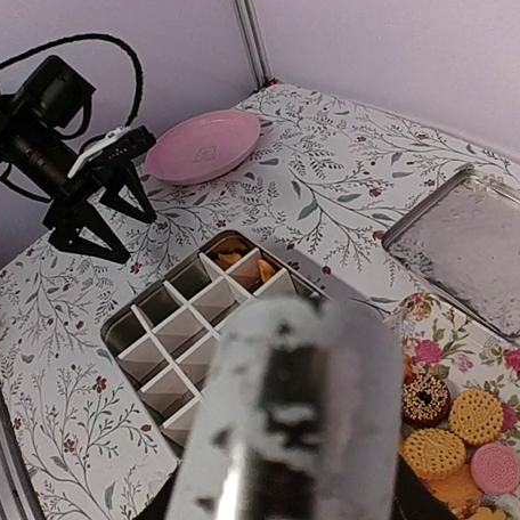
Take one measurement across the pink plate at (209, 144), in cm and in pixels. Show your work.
Real span ~ 19.5 cm
Edge pixels: (146, 167), (259, 129)
Span in pixels = sqrt((259 - 146)**2 + (167 - 129)**2) = 119 px
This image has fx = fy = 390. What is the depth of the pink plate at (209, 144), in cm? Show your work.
Distance from the camera = focal length * real span / span in pixels = 390 * 19.5 / 119 = 63.9 cm
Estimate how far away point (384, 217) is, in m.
0.450
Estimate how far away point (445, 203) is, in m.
0.440
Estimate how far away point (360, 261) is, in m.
0.414
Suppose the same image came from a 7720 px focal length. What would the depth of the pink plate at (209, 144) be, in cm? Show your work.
Distance from the camera = focal length * real span / span in pixels = 7720 * 19.5 / 119 = 1265.0 cm
